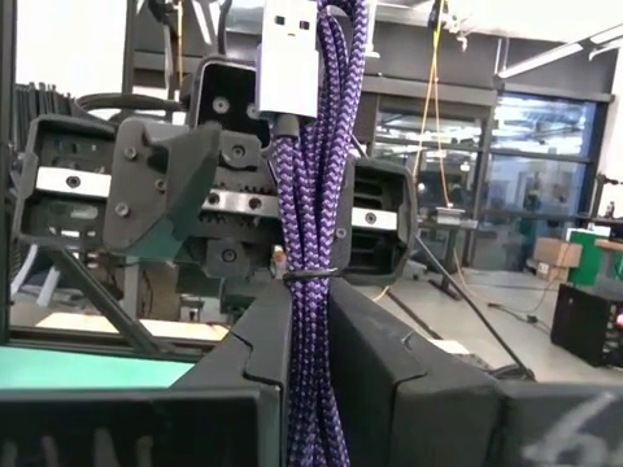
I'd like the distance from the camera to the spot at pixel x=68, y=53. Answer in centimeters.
346.3cm
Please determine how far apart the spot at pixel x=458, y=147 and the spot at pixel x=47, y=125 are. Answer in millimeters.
5260mm
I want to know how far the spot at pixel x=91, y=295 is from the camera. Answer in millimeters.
550mm
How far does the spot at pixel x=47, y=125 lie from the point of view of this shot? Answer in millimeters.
173mm
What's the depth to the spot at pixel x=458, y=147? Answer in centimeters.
501.8cm
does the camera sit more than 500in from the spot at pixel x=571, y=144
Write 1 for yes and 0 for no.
0
